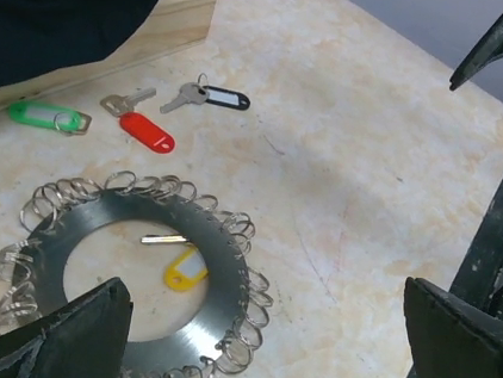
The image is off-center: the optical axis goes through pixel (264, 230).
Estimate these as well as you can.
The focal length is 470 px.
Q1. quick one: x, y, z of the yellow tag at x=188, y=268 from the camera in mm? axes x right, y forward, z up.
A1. [-49, 303, -25]

